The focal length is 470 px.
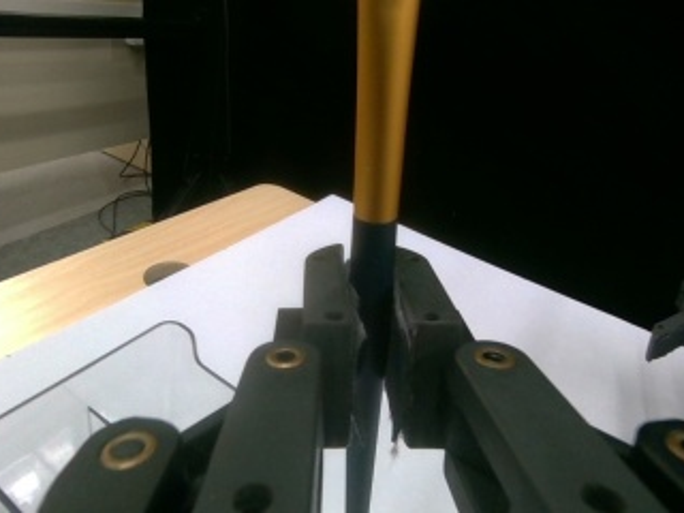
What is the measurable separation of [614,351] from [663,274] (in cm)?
59.3

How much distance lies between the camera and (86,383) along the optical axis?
17.2 centimetres

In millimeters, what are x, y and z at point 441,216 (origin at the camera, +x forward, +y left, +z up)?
(1107, -232, 93)

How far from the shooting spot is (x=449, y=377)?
7.5 cm

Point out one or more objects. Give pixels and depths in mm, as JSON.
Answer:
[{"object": "slim brush", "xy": [383, 140], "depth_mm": 78}]

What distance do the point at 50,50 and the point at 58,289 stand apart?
1237 millimetres

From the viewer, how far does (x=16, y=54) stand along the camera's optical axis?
3.919 feet

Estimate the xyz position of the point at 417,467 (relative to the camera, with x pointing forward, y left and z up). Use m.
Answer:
(0.284, -0.046, -0.128)

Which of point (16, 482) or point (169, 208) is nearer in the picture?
point (16, 482)

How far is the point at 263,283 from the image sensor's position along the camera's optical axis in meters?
0.41

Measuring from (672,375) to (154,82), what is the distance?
1.22 meters

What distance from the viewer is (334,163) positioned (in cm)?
122.1

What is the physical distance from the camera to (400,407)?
0.08m

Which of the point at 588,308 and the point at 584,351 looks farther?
the point at 588,308

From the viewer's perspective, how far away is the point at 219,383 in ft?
0.65

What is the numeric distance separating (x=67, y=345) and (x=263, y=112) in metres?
1.10

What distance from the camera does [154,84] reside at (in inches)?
46.27

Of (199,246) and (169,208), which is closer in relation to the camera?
(199,246)
